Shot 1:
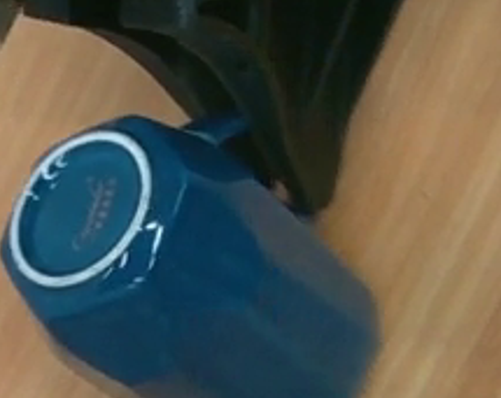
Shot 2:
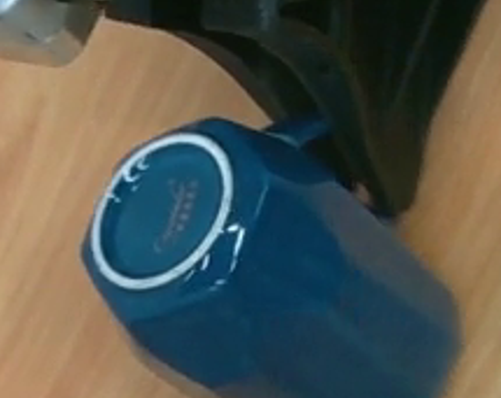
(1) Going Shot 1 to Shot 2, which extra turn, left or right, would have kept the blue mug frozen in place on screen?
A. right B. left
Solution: A
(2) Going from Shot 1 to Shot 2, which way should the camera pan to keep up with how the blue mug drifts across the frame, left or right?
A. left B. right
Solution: B
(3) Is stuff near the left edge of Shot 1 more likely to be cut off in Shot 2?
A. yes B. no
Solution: B
